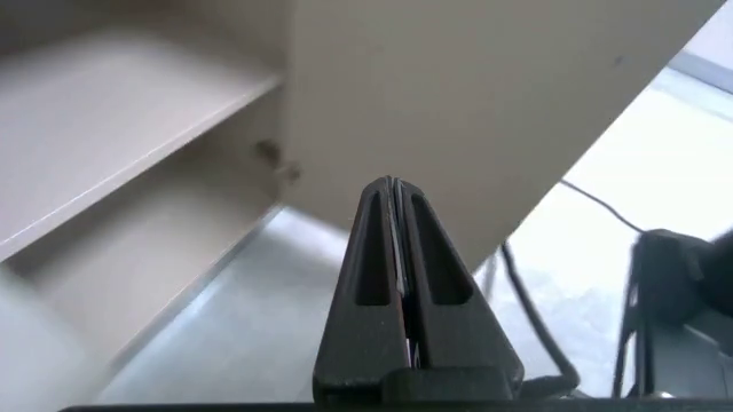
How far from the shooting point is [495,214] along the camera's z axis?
0.512 metres

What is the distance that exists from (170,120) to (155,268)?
0.936 ft

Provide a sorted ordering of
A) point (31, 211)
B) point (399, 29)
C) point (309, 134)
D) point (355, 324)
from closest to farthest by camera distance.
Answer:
point (355, 324), point (31, 211), point (399, 29), point (309, 134)

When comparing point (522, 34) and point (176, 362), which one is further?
point (176, 362)

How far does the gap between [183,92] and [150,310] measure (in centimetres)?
33.0

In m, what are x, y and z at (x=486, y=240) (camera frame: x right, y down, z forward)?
(0.180, 0.044, 0.551)

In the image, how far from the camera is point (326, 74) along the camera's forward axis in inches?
18.98

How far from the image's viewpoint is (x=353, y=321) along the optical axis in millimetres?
76

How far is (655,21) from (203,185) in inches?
26.20

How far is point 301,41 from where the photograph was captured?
465 mm

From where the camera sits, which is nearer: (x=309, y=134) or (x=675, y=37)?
(x=675, y=37)

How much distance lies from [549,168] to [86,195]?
0.478 m

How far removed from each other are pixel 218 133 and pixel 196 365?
0.400 m

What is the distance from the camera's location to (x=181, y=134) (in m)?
0.393

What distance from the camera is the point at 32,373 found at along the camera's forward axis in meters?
0.394

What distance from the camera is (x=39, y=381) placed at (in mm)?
411

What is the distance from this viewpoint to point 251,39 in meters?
0.504

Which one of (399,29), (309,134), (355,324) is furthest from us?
(309,134)

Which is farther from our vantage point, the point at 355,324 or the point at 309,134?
the point at 309,134

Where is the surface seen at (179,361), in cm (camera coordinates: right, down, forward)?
(-30.5, 24.7, 60.5)

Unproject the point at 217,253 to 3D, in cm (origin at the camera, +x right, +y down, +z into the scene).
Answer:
(-24.9, 7.1, 62.3)

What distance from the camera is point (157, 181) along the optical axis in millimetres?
653

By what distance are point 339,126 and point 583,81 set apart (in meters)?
0.304
